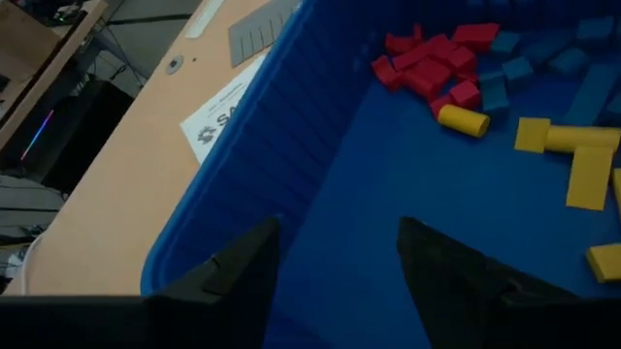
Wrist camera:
(1) Which half of the photo, right or left, would you crop off to get rid of the yellow block @ x=592, y=164?
Solution: right
(2) Scanning the image column by column from right to left, which do you reach first, the yellow cylinder @ x=469, y=121 or the yellow block @ x=592, y=164?
Solution: the yellow block
